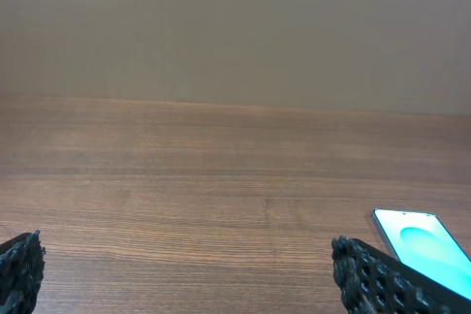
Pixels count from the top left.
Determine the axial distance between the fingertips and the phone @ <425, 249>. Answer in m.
Approx. 0.165 m.
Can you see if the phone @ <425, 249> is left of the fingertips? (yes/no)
No
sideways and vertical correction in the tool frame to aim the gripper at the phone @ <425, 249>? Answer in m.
Right: 0.235 m, down: 0.166 m.
